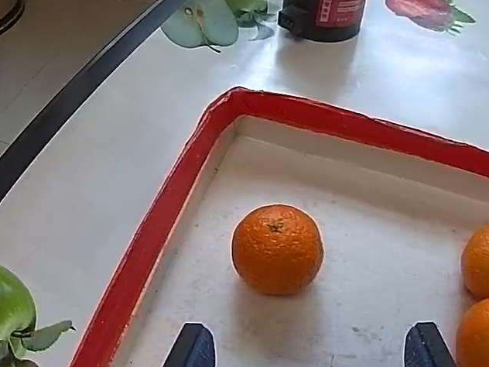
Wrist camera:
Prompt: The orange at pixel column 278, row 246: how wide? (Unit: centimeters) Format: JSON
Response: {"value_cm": 3.5}

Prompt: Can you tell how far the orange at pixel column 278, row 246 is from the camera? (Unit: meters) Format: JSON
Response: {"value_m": 0.178}

